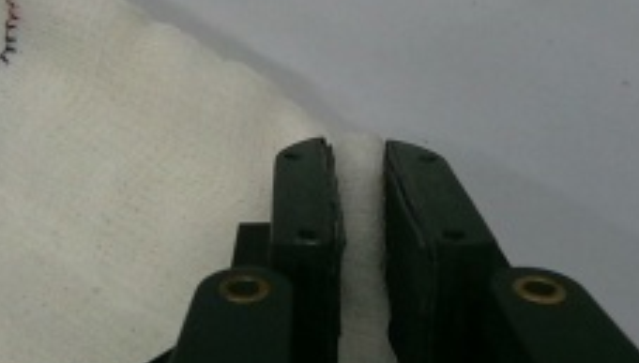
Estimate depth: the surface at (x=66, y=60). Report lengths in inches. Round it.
Around 4 inches.

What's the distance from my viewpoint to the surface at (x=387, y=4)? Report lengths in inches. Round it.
I'd say 6 inches.

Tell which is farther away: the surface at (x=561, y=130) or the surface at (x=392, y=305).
Looks like the surface at (x=561, y=130).

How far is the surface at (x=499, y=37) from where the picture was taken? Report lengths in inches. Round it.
About 5 inches.

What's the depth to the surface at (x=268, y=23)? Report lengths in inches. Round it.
Roughly 6 inches from the viewpoint.

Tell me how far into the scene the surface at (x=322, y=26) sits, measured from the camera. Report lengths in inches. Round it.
Its depth is about 6 inches.

